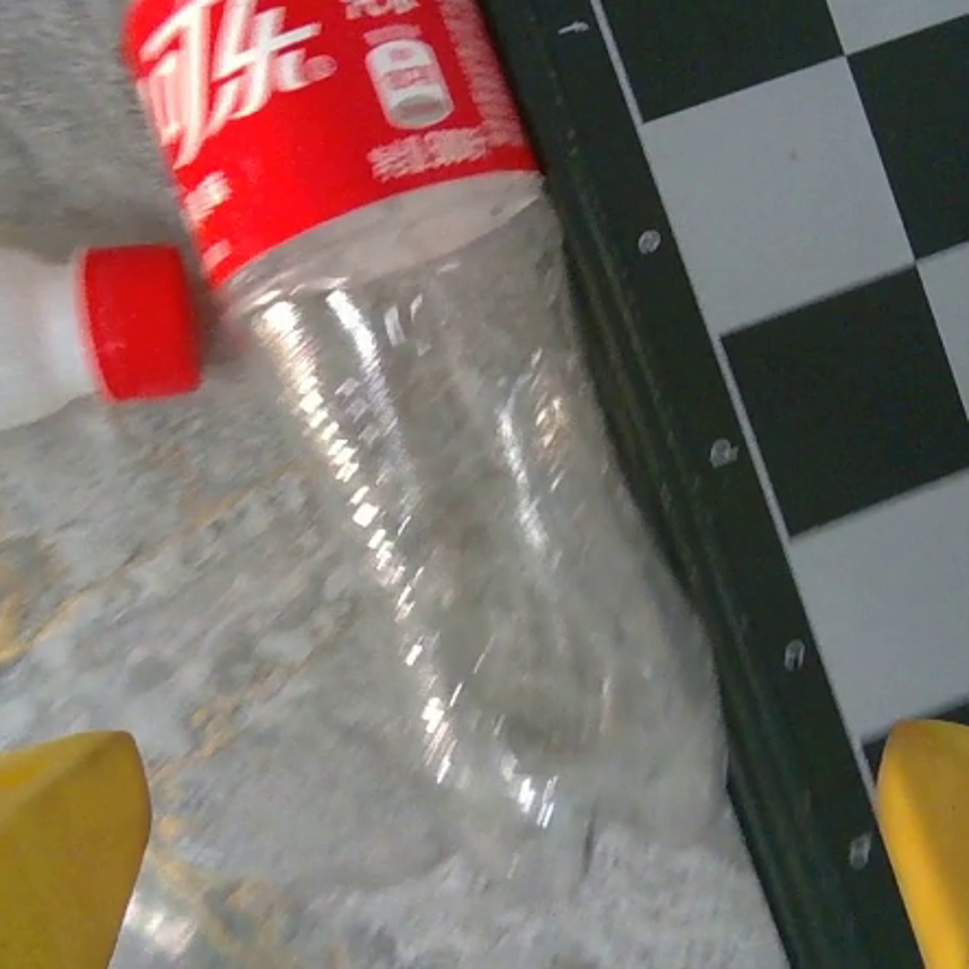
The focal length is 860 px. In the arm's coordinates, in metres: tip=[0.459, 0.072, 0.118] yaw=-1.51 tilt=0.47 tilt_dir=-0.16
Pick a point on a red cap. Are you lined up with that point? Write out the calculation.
Red cap: pixel (143, 322)
Spot straight below the gripper: (476, 651)
Error right in the picture ≈ -0.059 m
Error up in the picture ≈ 0.061 m
Picture right, in the arm's axes = (cos(yaw), sin(yaw)) = (cos(-1.51), sin(-1.51)) = (0.061, -0.998)
Picture up, in the arm's axes = (-sin(yaw), cos(yaw)) = (0.998, 0.061)
Move = error right · picture right + error up · picture up = -0.059 · (0.061, -0.998) + 0.061 · (0.998, 0.061) = (0.057, 0.063) m
New position = tip + move = (0.459, 0.072) + (0.057, 0.063) = (0.516, 0.135) m
Distance to move = √(0.057² + 0.063²) = 0.085 m
Lined up (within 0.02 m)? 0.085 ≥ 0.02, so no
